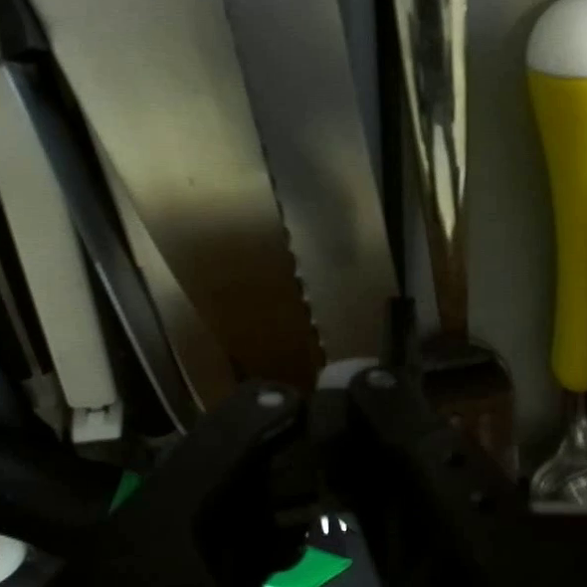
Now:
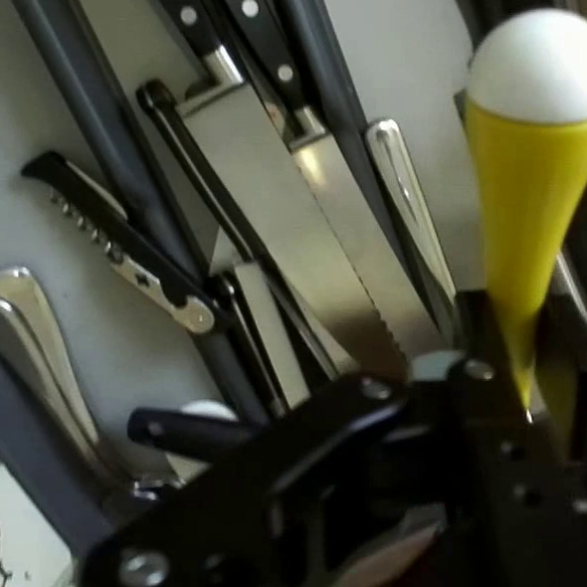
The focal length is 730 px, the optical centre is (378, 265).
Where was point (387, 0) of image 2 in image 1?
out of view
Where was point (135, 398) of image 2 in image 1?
out of view
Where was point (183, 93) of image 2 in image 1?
out of view
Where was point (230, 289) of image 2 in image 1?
out of view
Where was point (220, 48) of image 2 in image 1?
out of view
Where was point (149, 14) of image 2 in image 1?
out of view
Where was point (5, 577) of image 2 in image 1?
out of view
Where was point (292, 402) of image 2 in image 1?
[70, 383]
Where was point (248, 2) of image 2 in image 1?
out of view
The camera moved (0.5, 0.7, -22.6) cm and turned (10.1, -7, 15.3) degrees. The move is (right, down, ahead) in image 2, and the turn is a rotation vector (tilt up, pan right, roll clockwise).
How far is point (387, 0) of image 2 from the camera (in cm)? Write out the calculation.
Match in image 1: out of view, so can't triangulate
Depth by eye: about 36.3 cm
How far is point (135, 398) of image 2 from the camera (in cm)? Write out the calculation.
Match in image 1: out of view, so can't triangulate
Depth by eye: about 41.6 cm
